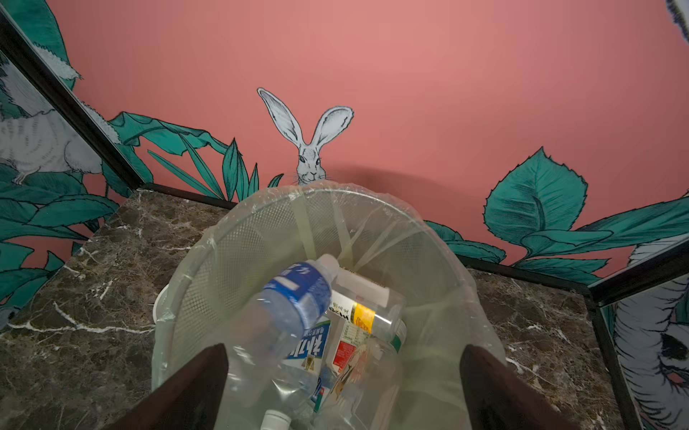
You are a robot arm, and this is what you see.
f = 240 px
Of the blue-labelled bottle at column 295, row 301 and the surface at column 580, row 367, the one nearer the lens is the blue-labelled bottle at column 295, row 301.
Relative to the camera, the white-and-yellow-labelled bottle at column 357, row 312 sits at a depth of 302 millimetres.
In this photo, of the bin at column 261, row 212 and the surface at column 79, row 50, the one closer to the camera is the bin at column 261, row 212.
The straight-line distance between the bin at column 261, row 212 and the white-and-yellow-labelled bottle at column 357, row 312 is 163 millimetres.
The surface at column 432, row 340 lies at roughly 250 millimetres from the camera.
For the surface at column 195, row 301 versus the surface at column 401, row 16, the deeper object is the surface at column 401, row 16.
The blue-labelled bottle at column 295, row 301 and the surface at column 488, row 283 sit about 456 millimetres from each other.
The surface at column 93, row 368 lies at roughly 424 millimetres from the camera.
